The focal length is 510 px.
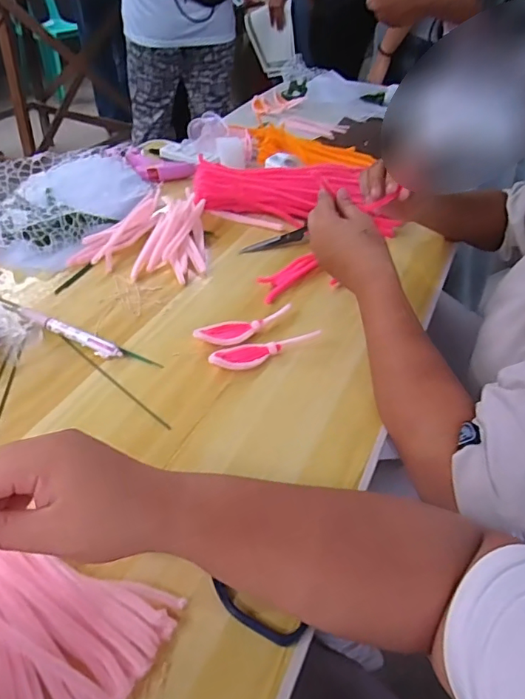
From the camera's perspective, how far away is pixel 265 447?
45.4cm

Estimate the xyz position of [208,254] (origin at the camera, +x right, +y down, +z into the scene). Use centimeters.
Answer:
(-7.2, -12.6, 68.2)

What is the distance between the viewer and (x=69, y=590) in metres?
0.337

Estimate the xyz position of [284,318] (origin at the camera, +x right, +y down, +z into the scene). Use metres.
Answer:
(0.025, -0.035, 0.581)

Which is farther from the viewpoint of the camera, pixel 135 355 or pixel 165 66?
pixel 165 66

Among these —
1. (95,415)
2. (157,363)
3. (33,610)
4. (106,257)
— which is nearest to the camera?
(33,610)

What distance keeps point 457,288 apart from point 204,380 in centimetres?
79.4

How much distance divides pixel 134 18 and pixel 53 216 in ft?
4.110

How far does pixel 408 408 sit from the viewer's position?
1.561ft

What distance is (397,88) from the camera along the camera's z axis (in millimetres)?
1344

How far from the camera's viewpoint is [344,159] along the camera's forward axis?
91.7 centimetres

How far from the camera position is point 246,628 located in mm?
345

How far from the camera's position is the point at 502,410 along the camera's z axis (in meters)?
0.418

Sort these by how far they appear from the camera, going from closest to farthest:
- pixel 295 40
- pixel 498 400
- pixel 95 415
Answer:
pixel 498 400 < pixel 95 415 < pixel 295 40

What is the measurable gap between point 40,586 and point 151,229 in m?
0.469

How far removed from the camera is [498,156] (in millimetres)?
985

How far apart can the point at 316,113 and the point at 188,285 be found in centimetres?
86.2

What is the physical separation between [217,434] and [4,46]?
5.798 feet

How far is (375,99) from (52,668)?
1.385 m

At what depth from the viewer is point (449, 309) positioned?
0.958 metres

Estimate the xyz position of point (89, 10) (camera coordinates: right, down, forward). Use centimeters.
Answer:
(-76.3, -149.8, 227.5)

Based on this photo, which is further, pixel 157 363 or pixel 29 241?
pixel 29 241

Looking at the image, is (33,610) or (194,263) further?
(194,263)
